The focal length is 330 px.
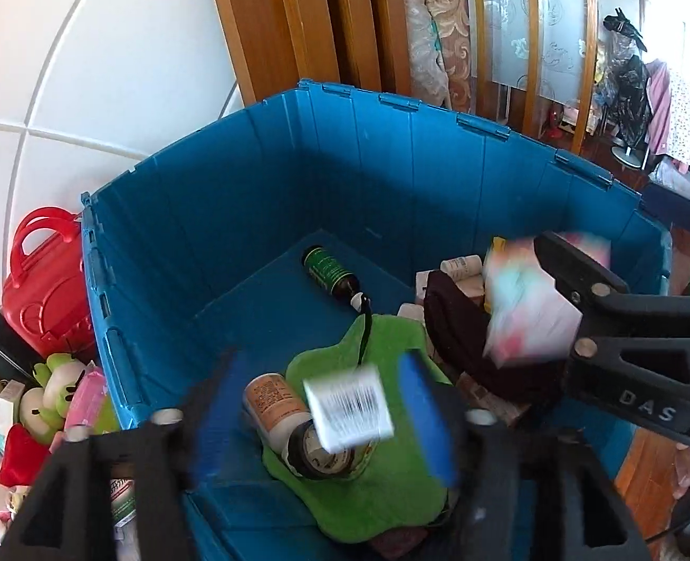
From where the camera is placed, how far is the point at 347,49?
0.59 meters

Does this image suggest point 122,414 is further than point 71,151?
No

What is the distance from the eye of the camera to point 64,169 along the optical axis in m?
0.41

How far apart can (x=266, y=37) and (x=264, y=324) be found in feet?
1.77

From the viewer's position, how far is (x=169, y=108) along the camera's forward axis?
20.46 inches

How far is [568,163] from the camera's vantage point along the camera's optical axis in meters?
0.24

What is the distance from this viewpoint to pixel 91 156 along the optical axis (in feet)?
1.47

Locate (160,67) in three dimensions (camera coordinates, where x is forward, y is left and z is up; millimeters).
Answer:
(454, 352, 414)

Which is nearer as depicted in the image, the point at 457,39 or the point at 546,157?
the point at 546,157

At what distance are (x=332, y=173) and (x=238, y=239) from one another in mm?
196

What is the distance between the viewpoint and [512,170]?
0.972ft

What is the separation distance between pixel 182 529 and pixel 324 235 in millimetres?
605

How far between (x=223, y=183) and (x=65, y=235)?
28.8 cm

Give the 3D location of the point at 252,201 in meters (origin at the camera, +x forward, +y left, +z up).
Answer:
(0.520, 0.154, 0.133)

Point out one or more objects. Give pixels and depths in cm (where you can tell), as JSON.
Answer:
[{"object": "large blue crate", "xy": [374, 98], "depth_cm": 37.9}, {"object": "green frog plush", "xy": [57, 388], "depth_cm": 35.2}, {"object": "green cloth", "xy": [374, 494]}, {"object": "barcode", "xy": [348, 407]}, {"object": "red toy suitcase", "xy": [47, 283], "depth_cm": 35.9}, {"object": "dark green bottle", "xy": [330, 273], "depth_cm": 52.5}]

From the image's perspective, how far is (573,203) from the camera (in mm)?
260

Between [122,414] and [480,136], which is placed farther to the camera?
[480,136]

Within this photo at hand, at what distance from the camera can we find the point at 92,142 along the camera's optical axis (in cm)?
43.4
